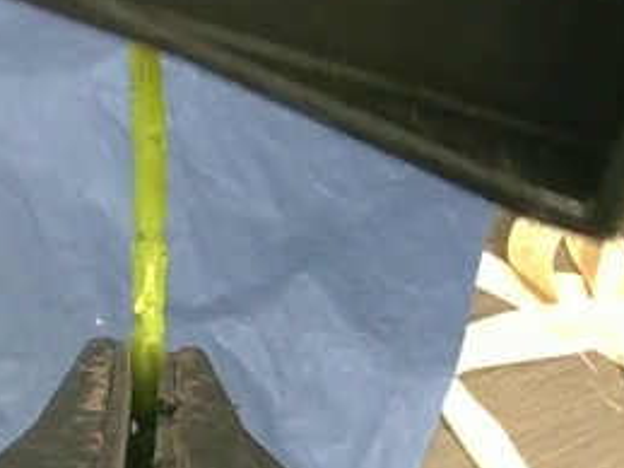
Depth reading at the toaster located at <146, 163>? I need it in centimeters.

I can't spot any toaster.

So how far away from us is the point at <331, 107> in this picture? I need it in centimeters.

I'd estimate 11.5 cm.

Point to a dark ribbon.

I don't see the dark ribbon anywhere in the frame.

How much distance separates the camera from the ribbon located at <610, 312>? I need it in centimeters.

It's 53.6 cm away.

